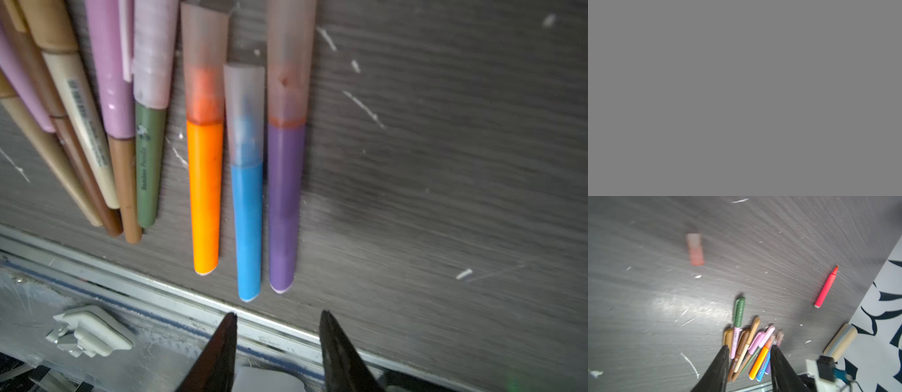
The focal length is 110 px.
**What's the depth of the loose pinkish cap near (695,249) in this frame?
A. 14.0 centimetres B. 8.0 centimetres C. 4.6 centimetres**
A.

**Distance, the pink-red pen near (826,287) to the loose pinkish cap near (695,249)?
A. 15.7 centimetres B. 72.6 centimetres C. 33.7 centimetres**
C.

**is the spot at (714,272) nearer to camera compared to the pink-red pen near (826,287)
A. Yes B. No**
A.

**Guess how far the spot at (678,331) is from the lens.
A. 25.4 centimetres B. 17.6 centimetres C. 12.2 centimetres**
B.

